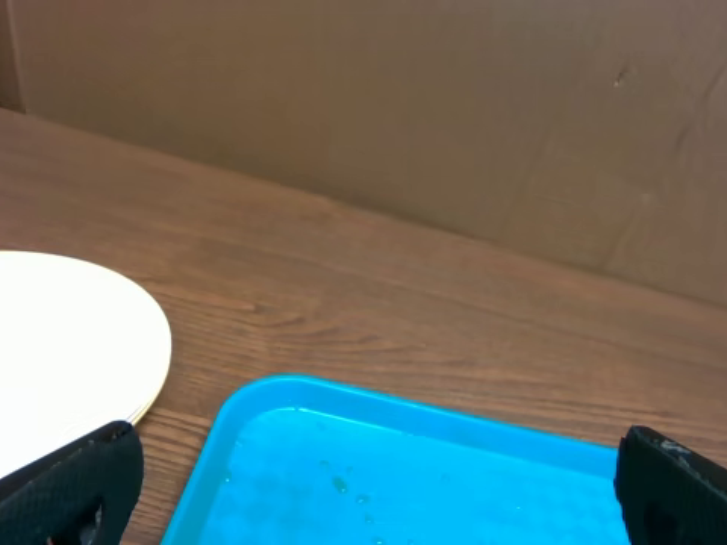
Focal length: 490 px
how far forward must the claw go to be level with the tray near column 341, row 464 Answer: 5.3 in
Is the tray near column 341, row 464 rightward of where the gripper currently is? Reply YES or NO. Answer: NO
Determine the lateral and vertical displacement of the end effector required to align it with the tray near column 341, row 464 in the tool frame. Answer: 0.8 in to the left, then 6.0 in down
